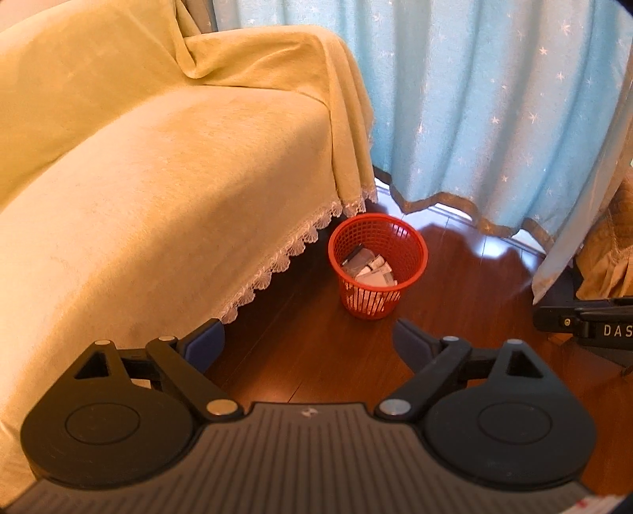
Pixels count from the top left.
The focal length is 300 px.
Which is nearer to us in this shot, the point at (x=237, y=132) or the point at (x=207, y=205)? the point at (x=207, y=205)
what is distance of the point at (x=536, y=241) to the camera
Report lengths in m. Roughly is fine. approximately 0.80 m
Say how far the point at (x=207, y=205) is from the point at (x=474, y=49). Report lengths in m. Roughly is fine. approximately 0.67 m
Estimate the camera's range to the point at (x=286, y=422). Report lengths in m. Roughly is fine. approximately 0.06 m
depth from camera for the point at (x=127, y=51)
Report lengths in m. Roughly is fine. approximately 0.59 m
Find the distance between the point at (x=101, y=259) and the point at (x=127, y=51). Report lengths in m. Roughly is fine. approximately 0.72 m
